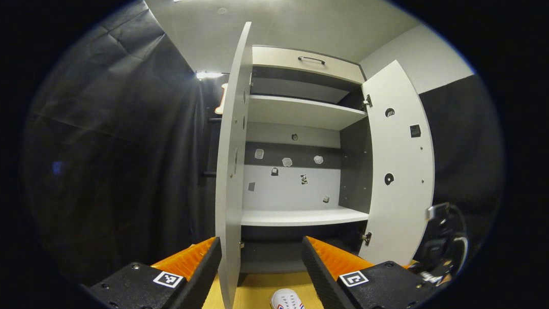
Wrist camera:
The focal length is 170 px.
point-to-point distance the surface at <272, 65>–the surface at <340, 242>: 86 centimetres.
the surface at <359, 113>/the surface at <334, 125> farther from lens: The surface at <334, 125>.
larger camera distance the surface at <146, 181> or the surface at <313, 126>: The surface at <313, 126>.
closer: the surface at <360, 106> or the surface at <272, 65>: The surface at <272, 65>.
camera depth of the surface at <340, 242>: 60 centimetres.
